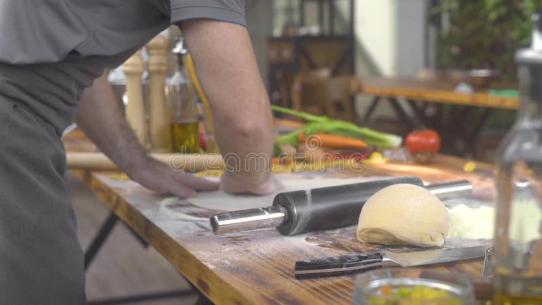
Prompt: If you measured straight from the rolling pin at [323, 207] to the rolled flat dough at [267, 200] with a ruler, what would you get?
1. 0.04 m 2. 0.07 m 3. 0.25 m 4. 0.13 m
Response: 3.

Prompt: Need to know the nearer one: the wooden rolling pin on table at [162, 157] or the knife.
1. the wooden rolling pin on table 2. the knife
Response: 2.

Prompt: Tell me the distance from the viewpoint to the rolled flat dough at [267, 200].
1. 0.96 m 2. 2.07 m
Response: 2.

Prompt: Give me the depth of the wooden pepper mill at [158, 96].
1. 4.06 m 2. 6.39 m 3. 2.58 m
Response: 3.

